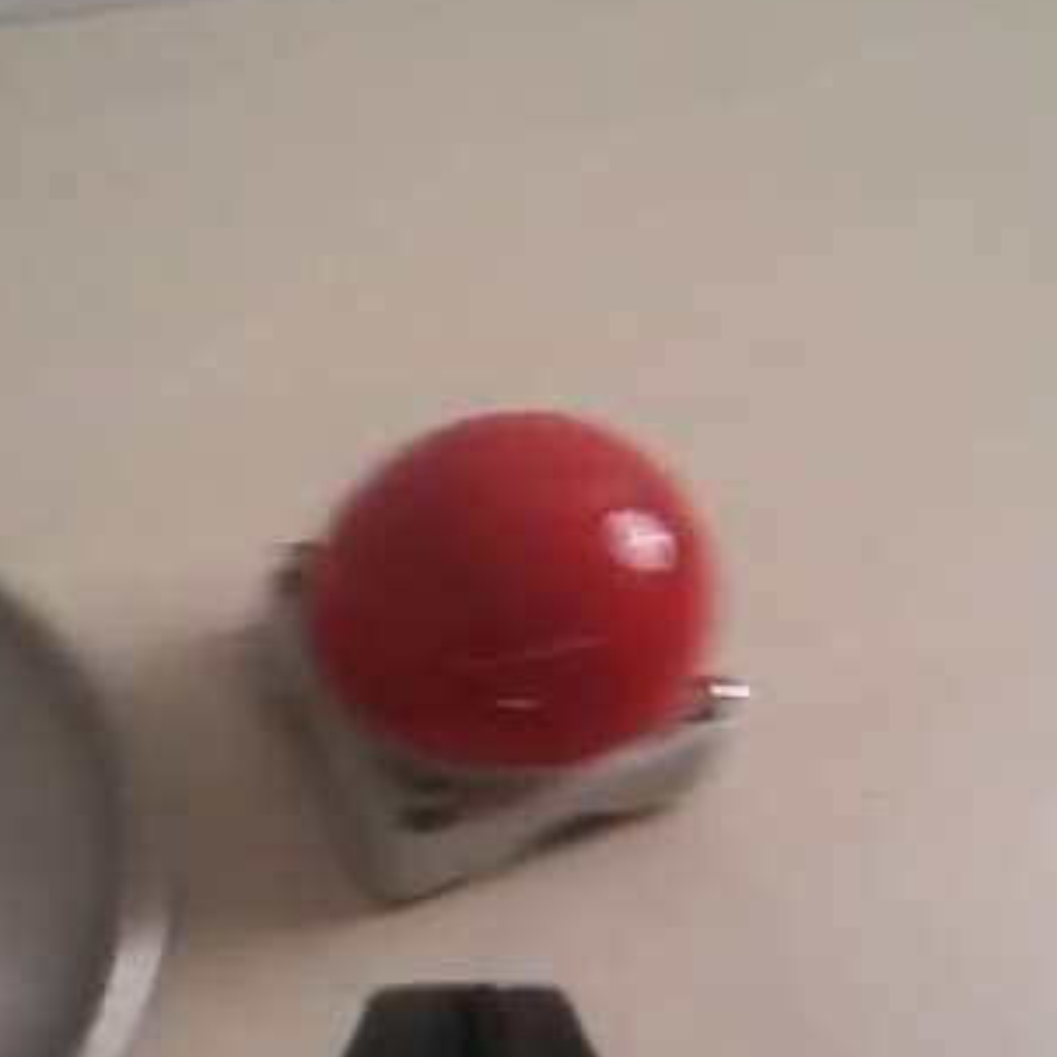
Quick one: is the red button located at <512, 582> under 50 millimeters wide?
No
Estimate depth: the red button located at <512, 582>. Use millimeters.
About 335 millimeters
